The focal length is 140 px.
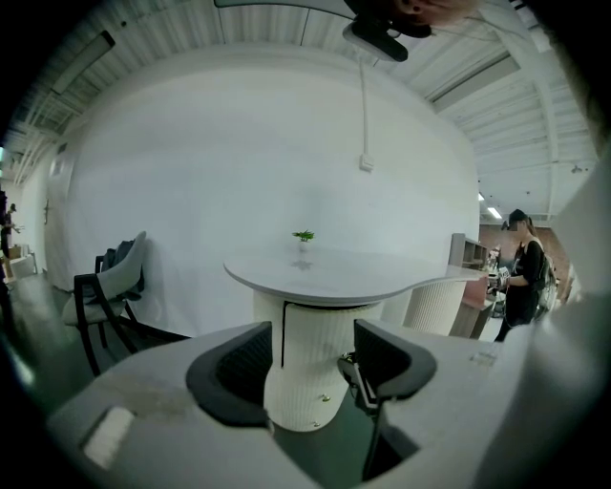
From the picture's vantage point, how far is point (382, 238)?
0.885 meters

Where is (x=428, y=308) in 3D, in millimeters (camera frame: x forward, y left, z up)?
(570, -598, -307)

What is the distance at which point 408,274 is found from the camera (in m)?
0.360

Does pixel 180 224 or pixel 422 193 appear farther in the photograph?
pixel 422 193

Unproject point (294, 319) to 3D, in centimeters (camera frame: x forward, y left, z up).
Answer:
(25.4, 2.8, -13.5)

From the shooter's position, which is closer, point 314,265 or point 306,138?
point 314,265

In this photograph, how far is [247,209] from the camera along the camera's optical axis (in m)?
0.708

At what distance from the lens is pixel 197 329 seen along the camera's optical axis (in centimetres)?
70.5

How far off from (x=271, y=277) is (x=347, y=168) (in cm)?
81.4

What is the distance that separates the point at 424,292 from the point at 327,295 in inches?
27.63

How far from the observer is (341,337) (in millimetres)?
249

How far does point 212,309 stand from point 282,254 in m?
0.599

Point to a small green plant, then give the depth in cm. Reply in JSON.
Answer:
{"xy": [304, 236], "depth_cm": 64.0}

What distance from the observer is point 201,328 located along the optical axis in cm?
71.1

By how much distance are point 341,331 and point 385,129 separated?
1.284 meters

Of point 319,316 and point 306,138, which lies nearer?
point 319,316

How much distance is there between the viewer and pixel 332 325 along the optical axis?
24.2cm

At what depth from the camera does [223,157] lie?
25.39 inches
